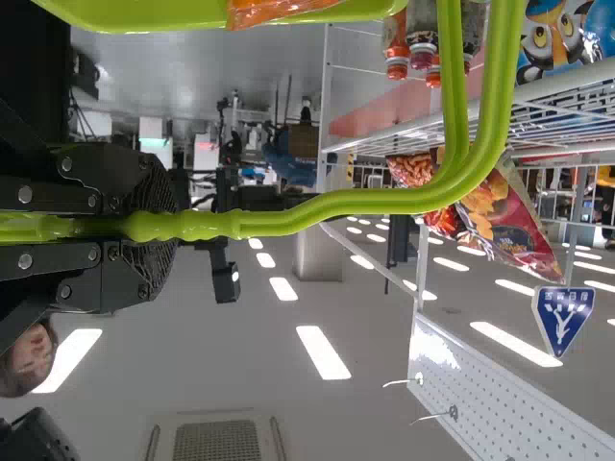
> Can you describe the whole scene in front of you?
The view is turned so that the ceiling with its bright lights is at the bottom of the picture. A bright green handle crosses the foreground, with black gripper parts at the left and white shelving holding packaged goods at the right. Part of a person's face shows near the left edge, and the background is a large indoor room with equipment.
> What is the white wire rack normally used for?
Holding and displaying goods
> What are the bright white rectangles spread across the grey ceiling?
Ceiling lights
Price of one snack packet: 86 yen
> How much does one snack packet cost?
86 yen
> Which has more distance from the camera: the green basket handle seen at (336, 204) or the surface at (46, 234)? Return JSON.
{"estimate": "green basket handle seen at (336, 204)"}
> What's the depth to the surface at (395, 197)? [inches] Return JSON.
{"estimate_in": 6.3}
